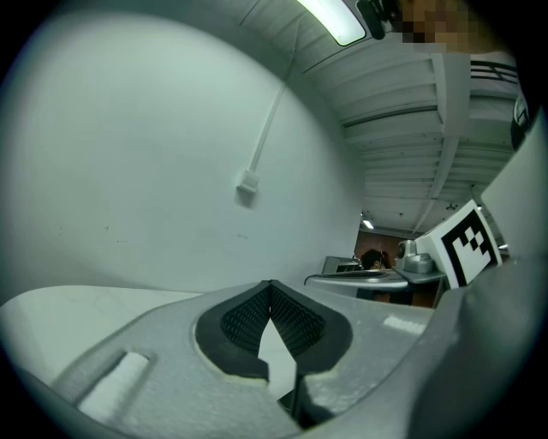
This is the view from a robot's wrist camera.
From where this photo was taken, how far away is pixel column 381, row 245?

From the viewpoint of this photo, pixel column 381, row 245 is 482.6 centimeters away.

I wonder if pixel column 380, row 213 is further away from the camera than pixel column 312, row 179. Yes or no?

yes

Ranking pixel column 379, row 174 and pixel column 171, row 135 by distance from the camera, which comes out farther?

Between pixel column 171, row 135 and pixel column 379, row 174, the one that lies farther from the camera is pixel column 379, row 174.

